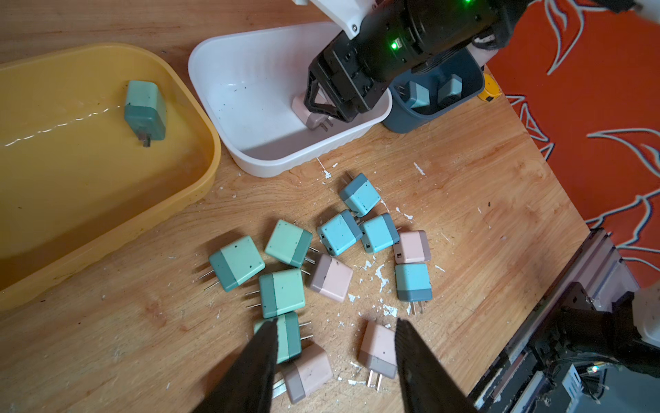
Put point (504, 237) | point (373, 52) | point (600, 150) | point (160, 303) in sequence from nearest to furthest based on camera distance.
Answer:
1. point (373, 52)
2. point (160, 303)
3. point (504, 237)
4. point (600, 150)

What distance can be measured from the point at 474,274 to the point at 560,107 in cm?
50.0

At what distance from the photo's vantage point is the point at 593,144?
54.2 cm

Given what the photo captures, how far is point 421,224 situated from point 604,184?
53.7 cm

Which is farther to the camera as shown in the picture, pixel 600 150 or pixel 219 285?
pixel 600 150

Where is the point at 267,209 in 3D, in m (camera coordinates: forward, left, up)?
(0.297, 0.085, -0.011)

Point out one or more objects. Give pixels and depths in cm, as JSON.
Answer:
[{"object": "loose plugs", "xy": [339, 232], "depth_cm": 29.4}, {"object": "table", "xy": [464, 214], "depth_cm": 41.4}, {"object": "dark blue bin", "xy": [411, 121], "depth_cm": 36.5}, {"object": "mint green plug", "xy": [290, 336], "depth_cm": 24.2}, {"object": "yellow bin", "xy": [107, 200], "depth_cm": 24.0}, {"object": "outer pink plug", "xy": [378, 345], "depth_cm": 26.9}]

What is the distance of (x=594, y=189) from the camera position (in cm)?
56.6

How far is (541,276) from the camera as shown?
1.432ft

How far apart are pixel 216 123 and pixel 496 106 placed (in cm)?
61.7

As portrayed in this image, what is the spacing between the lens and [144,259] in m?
0.239

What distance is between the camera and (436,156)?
43.3cm

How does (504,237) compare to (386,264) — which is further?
(504,237)

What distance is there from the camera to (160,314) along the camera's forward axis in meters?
0.230

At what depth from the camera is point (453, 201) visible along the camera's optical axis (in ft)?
1.359

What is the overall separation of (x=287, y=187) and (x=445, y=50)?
0.727ft

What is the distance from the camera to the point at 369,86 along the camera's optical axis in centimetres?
22.6

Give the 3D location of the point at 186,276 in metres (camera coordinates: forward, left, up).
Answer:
(0.247, 0.158, -0.076)
